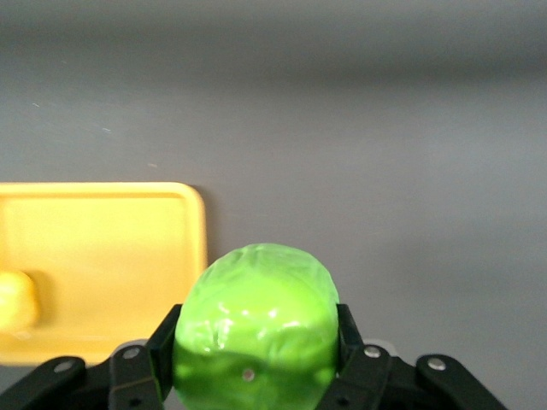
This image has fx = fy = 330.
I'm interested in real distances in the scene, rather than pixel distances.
What's the spatial distance between the spot at <402, 181> and the spot at <32, 338>? Round it. -> Close to 61 cm.
Is the separation between the spot at <396, 92> and the camera under 28 cm? -> No
Depth of the spot at <51, 166> from the viewer? Round it. -> It's roughly 48 cm from the lens.
Give the depth of the spot at <55, 254> relative to the camera. Round it. -> The spot at <55, 254> sits about 49 cm away.
Could you check if the spot at <331, 243> is closer to the camera than 61 cm? -> Yes
